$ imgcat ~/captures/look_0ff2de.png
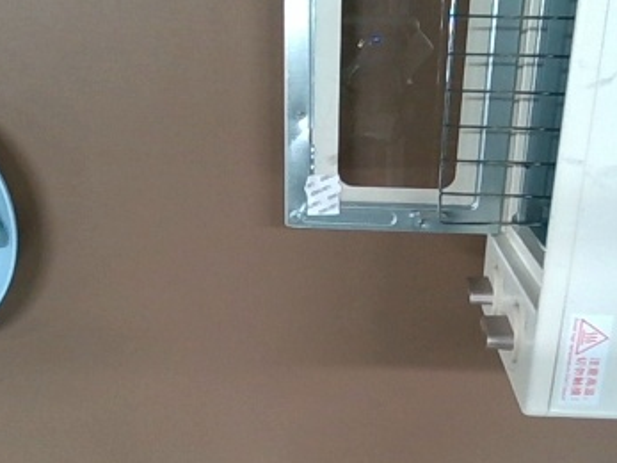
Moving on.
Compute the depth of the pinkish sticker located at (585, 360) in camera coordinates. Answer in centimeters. 36 cm
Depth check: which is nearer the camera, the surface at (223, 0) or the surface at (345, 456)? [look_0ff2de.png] the surface at (223, 0)
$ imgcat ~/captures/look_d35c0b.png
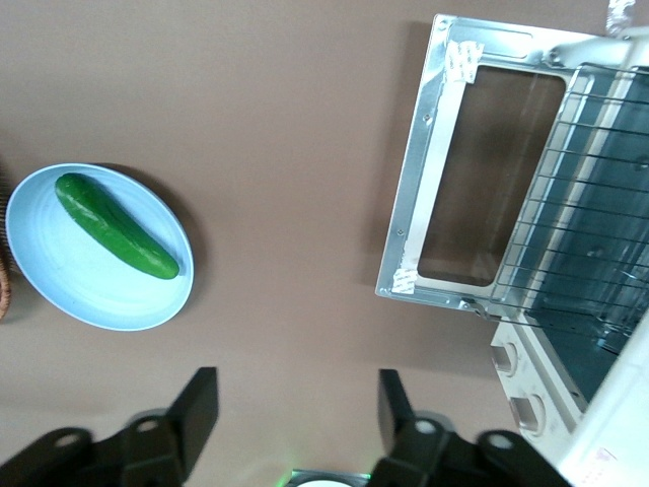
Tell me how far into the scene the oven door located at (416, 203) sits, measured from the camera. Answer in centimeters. 40 cm
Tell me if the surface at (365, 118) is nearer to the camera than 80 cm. yes
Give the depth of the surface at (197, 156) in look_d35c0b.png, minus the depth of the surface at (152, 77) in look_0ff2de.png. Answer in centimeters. -11 cm
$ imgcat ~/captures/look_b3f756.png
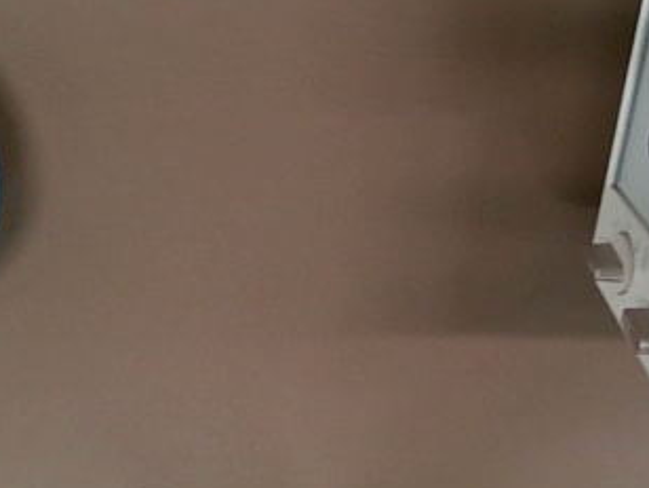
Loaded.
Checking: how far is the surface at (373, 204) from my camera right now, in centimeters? 54 cm
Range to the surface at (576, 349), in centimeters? 59 cm
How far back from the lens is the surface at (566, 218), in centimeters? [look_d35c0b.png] 40 cm
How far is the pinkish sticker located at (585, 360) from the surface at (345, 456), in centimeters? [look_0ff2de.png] 32 cm
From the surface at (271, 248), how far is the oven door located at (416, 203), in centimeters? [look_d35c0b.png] 18 cm
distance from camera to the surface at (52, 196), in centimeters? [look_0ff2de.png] 57 cm
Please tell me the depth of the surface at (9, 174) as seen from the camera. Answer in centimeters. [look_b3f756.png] 52 cm
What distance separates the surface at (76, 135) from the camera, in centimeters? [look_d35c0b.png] 43 cm
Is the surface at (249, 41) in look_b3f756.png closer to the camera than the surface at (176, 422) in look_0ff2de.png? yes
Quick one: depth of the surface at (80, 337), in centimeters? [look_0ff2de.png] 61 cm
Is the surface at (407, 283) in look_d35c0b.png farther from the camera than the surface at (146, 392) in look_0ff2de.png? no
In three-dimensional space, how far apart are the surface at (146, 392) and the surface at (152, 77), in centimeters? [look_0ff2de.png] 28 cm
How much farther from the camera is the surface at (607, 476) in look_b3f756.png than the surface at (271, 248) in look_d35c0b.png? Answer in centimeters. 17 cm
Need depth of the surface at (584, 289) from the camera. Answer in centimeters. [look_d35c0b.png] 42 cm
